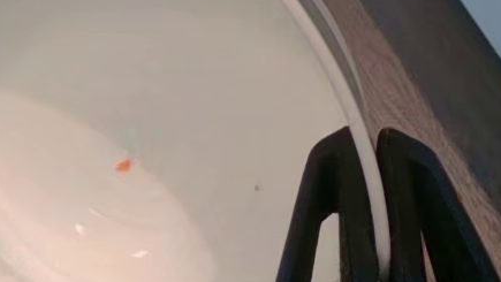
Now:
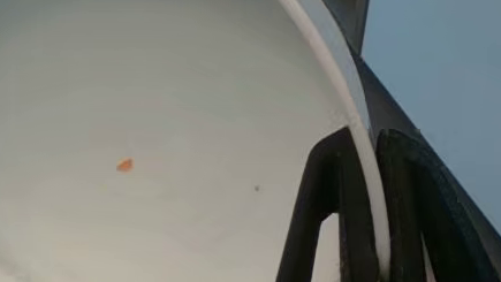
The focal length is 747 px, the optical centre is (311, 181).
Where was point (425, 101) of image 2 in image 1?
out of view
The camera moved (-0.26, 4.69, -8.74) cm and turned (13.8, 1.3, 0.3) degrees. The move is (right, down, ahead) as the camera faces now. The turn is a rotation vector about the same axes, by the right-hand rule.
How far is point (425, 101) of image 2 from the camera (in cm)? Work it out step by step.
Same point in image 1: out of view, so can't triangulate
Depth by eye: about 82.7 cm
